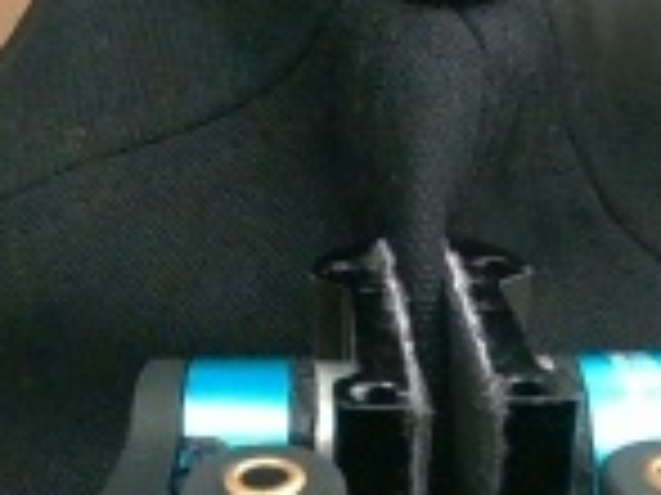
Q1. Depth to the point at (361,267), please. Give it in inches.
A1. 4.1

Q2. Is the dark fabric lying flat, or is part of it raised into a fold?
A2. Part of the dark fabric is raised into a fold.

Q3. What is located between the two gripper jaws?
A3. A raised portion of the dark fabric is located between the two gripper jaws.

Q4. the depth at the point @ (96,335)? Give it in inches.
A4. 4.4

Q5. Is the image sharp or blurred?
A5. The image is blurred and lacks fine detail.

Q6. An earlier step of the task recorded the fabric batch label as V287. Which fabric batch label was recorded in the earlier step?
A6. The fabric batch label recorded in the earlier step was V287.

